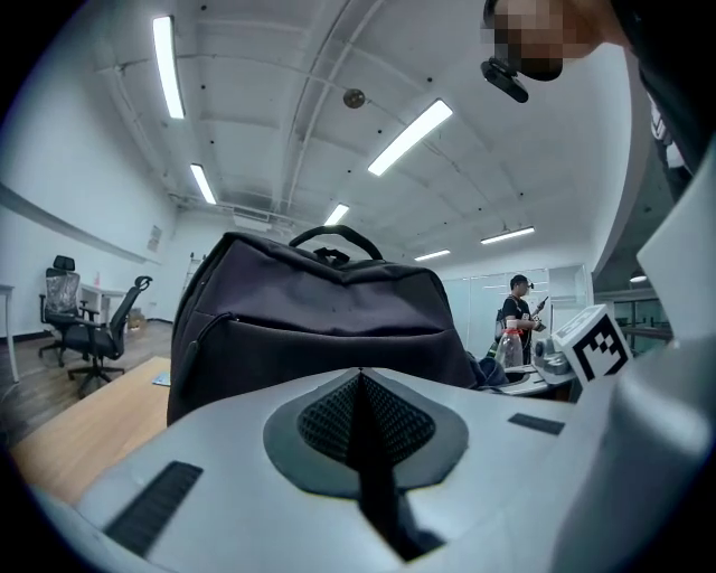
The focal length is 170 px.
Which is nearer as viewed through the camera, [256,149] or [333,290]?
[333,290]

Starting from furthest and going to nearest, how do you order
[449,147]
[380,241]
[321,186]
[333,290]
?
[380,241], [321,186], [449,147], [333,290]

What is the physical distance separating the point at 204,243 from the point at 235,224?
0.966m

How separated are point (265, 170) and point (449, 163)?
3.487 m

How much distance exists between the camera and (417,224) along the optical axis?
15.319 ft

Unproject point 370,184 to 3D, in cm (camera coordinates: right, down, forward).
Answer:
(26.0, -217.0, 329.3)

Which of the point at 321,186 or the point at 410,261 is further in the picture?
the point at 410,261

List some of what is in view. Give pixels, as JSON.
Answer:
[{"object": "backpack", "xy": [319, 323]}]

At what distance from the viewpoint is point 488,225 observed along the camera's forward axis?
3918 mm

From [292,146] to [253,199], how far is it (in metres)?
2.089

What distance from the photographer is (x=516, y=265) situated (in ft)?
11.928

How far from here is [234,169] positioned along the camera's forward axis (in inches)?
101.10

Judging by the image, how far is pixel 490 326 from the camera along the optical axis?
396.4 centimetres

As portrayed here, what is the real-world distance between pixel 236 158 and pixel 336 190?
2176 mm

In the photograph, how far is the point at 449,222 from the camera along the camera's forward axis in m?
4.262

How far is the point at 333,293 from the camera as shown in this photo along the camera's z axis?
0.173 m

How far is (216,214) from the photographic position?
3.551 m

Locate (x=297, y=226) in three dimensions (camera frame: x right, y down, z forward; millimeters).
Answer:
(-1640, -1579, 4238)
